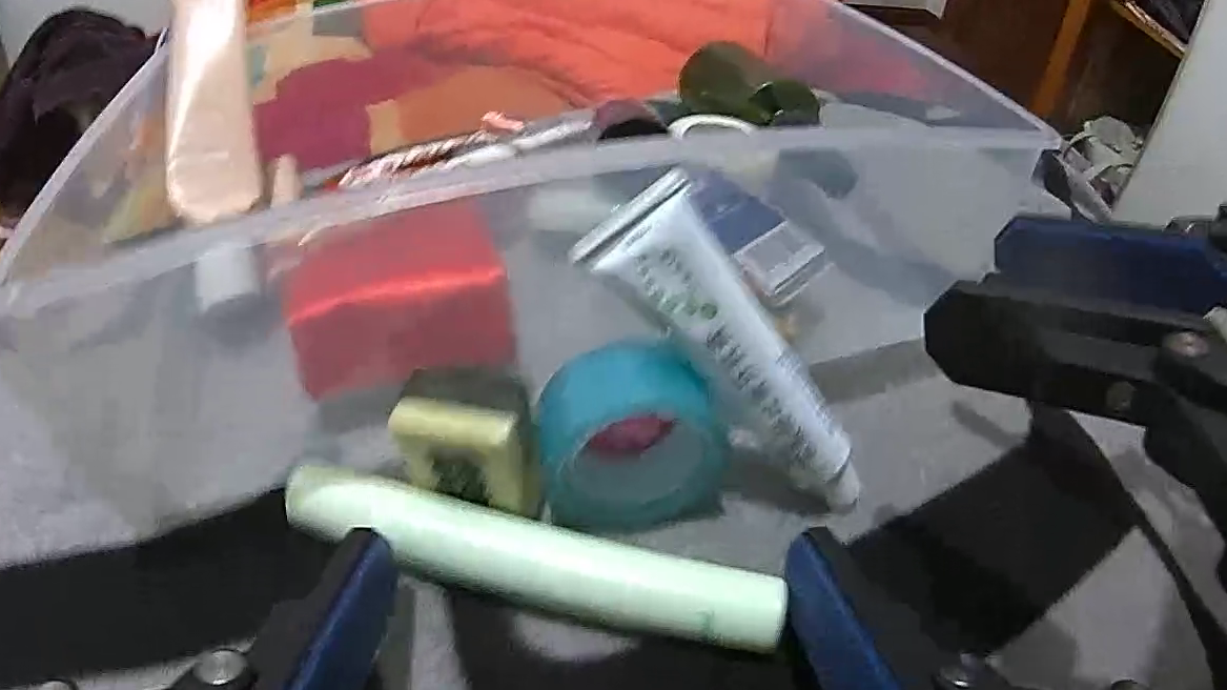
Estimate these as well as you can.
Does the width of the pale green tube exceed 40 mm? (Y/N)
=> N
